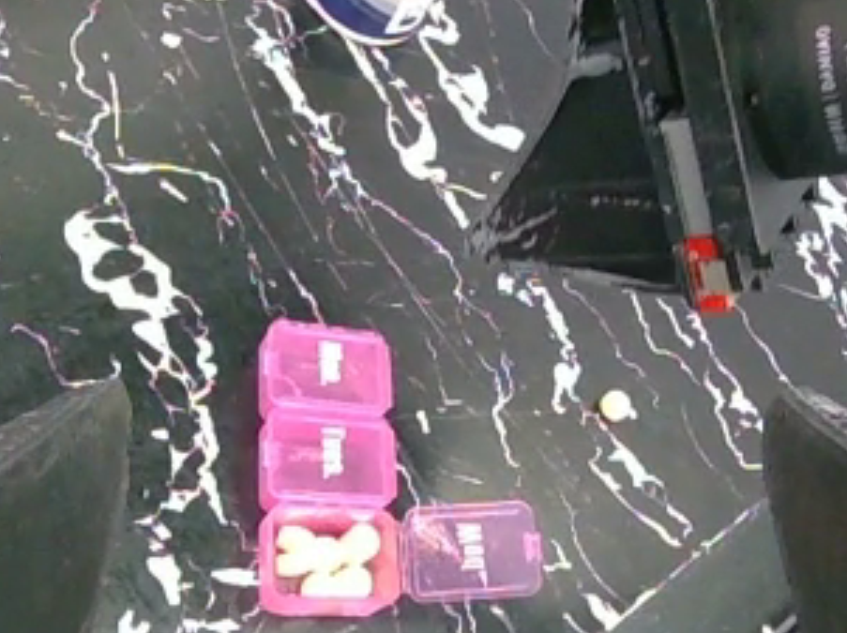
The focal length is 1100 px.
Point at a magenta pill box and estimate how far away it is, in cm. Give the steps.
Location: (319, 459)
Endpoints: (260, 459), (395, 459)
Size in pixels = 395 − 260 = 135 px
True size ≈ 4.1 cm
Depth = focal length × true size ÷ size in pixels = 1100 × 4.1 ÷ 135 = 33.4 cm
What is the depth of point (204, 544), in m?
0.316
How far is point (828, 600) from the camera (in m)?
0.124
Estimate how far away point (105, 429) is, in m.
0.140
